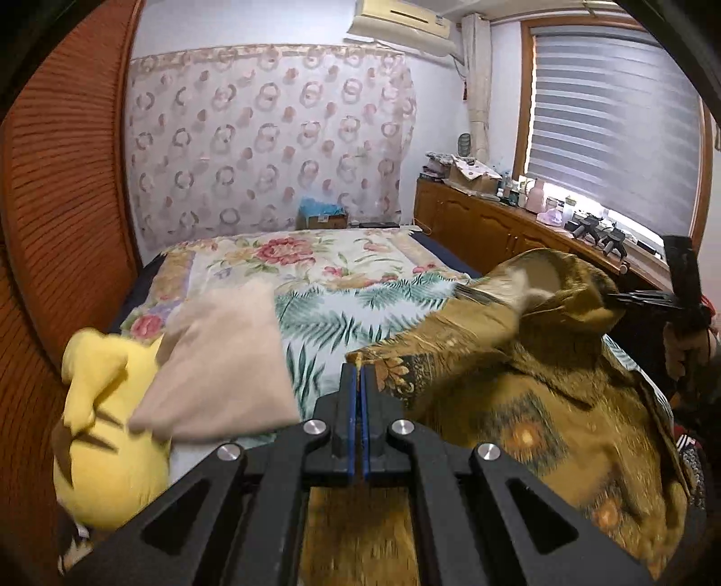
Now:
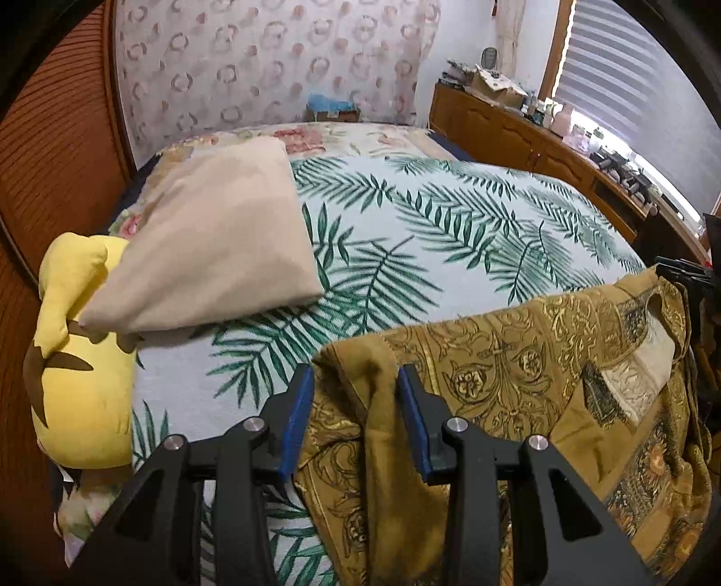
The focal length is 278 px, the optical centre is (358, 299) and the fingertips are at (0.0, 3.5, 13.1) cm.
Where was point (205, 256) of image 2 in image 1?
[218, 393]
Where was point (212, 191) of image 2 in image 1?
[221, 341]
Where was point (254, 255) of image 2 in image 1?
[253, 395]
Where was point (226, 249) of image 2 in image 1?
[233, 389]
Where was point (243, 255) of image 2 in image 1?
[245, 395]
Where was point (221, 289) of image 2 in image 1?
[231, 416]
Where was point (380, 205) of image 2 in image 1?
[347, 343]
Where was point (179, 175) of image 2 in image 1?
[193, 315]
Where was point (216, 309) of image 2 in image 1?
[227, 429]
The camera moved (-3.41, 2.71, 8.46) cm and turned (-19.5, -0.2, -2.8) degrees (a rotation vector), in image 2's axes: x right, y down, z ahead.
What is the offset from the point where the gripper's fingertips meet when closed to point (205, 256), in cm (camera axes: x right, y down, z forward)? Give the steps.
In image 1: (218, 393)
Lens distortion: too large to triangulate
Depth by eye ≈ 14.8 cm
Right of the camera ≈ -9.3 cm
Down from the camera ≈ -2.6 cm
From the fingertips = (right, down, depth) - fingertips = (-9.3, -2.6, 14.8) - (0.0, 3.5, 13.1) = (-9.3, -6.1, 1.7) cm
Would the fingertips close on that exact spot? no
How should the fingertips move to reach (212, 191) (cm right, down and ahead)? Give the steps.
In image 1: (221, 341)
Lens distortion: too large to triangulate
Depth by eye ≈ 17.1 cm
Right of the camera ≈ -10.6 cm
Down from the camera ≈ -7.8 cm
From the fingertips = (right, down, depth) - fingertips = (-10.6, -7.8, 17.1) - (0.0, 3.5, 13.1) = (-10.6, -11.3, 4.0) cm
Would the fingertips close on that exact spot? no
